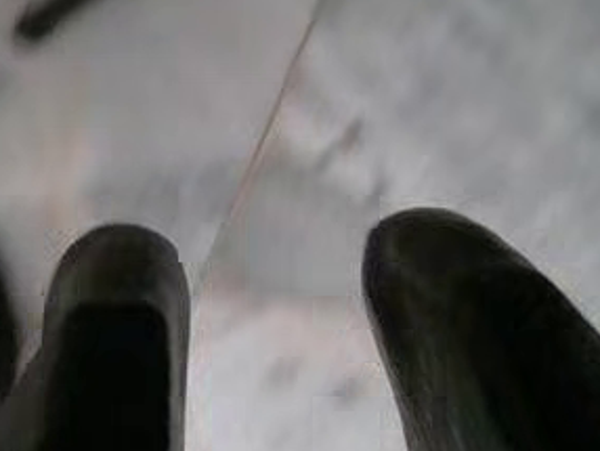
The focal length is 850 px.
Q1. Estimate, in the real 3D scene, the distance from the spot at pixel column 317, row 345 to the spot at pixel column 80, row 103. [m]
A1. 0.257

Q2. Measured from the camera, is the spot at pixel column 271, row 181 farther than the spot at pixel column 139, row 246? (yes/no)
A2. Yes.

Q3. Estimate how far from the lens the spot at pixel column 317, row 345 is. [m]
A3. 0.662

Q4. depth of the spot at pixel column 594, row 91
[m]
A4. 0.719

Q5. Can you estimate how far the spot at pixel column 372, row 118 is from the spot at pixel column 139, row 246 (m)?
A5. 0.585

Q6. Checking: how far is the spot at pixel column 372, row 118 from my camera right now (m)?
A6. 0.665

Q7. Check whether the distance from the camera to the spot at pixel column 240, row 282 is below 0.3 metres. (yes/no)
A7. No.

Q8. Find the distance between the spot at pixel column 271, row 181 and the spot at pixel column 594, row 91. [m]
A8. 0.276

